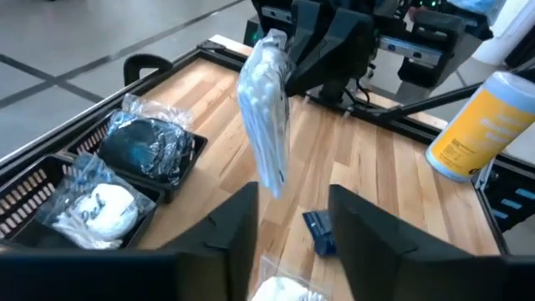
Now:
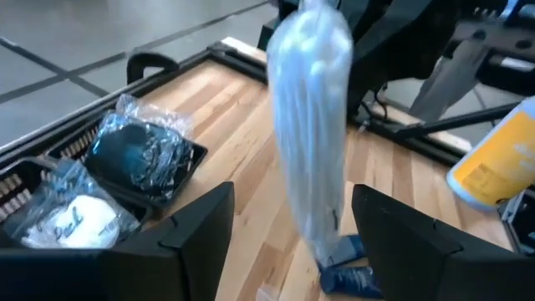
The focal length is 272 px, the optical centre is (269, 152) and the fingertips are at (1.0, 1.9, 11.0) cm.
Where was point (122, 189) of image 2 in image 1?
[136, 177]
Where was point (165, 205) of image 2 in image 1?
[174, 188]
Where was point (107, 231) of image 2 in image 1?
[128, 212]
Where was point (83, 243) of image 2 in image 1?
[107, 224]
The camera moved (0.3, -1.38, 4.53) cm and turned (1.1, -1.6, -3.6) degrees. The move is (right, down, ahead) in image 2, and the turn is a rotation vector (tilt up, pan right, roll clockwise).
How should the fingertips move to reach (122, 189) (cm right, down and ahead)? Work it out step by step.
In image 1: (136, 177)
Lens distortion: small
Without the rotation = (136, 177) rotated by (-1.1, 1.6, 3.6) degrees = (144, 174)
Disparity in x = 144 - 122 = 22 px
Pixels from centre = 144 - 269 = -125 px
Depth = (focal length * move right - pixels from centre * move ahead) / disparity = (272 * 0.3 - (-125) * 4.53) / 22 = (81.6 - (-566.25)) / 22 = 647.85 / 22 = 29.4 cm
Right of the camera ~ -16.0 cm
Down from the camera ~ 4.0 cm
From the fingertips = (right, down, depth) - fingertips = (-16.0, 4.0, 29.4) - (1.0, 1.9, 11.0) = (-17.0, 2.1, 18.4) cm
Between the fingers? no
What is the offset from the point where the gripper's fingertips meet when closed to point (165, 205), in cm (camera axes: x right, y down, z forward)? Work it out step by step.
In image 1: (174, 188)
Lens distortion: small
Without the rotation = (174, 188) rotated by (-1.1, 1.6, 3.6) degrees = (180, 187)
Disparity in y = 187 - 205 = -18 px
Pixels from centre = 187 - 152 = 35 px
Depth = (focal length * move down - pixels from centre * move ahead) / disparity = (272 * (-1.38) - 35 * 4.53) / (-18) = (-375.36 - 158.55) / (-18) = -533.91 / (-18) = 29.7 cm
Right of the camera = (x - centre x) * depth / focal length = (165 - 269) * 29.7 / 272 = -11.4 cm
Down from the camera = (y - centre y) * depth / focal length = (205 - 152) * 29.7 / 272 = 5.8 cm
From the fingertips = (right, down, depth) - fingertips = (-11.4, 5.8, 29.7) - (1.0, 1.9, 11.0) = (-12.4, 3.9, 18.7) cm
Between the fingers? no
